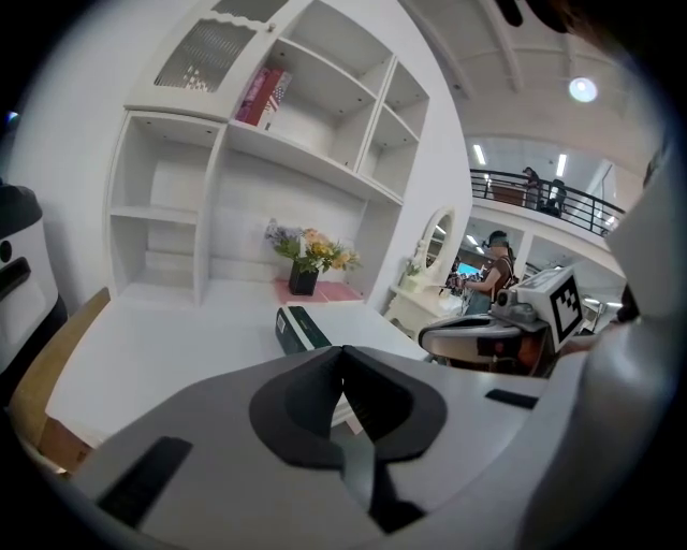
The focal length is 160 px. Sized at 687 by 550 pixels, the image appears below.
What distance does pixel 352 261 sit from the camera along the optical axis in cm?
56.6

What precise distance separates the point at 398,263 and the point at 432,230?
0.446 meters

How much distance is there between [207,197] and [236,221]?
0.829 ft

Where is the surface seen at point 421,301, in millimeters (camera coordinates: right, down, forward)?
(614, 231, 1162)

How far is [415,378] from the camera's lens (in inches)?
2.40

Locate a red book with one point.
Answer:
[263, 97]

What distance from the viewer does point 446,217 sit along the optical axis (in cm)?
143.0

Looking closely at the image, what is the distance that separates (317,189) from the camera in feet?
2.278

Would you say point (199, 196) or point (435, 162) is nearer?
point (199, 196)

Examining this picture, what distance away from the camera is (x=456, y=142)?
1.154 metres

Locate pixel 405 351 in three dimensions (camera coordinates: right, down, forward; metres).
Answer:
(0.226, 0.286, 0.518)

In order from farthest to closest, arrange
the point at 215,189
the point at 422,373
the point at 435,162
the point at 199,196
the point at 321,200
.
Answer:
the point at 435,162 → the point at 321,200 → the point at 199,196 → the point at 215,189 → the point at 422,373

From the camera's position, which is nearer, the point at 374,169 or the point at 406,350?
the point at 406,350

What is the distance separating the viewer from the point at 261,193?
577 millimetres

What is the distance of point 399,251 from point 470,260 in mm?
5029

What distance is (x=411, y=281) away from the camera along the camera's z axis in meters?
1.255

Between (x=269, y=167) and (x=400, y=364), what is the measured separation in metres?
0.740

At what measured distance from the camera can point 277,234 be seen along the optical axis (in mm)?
597
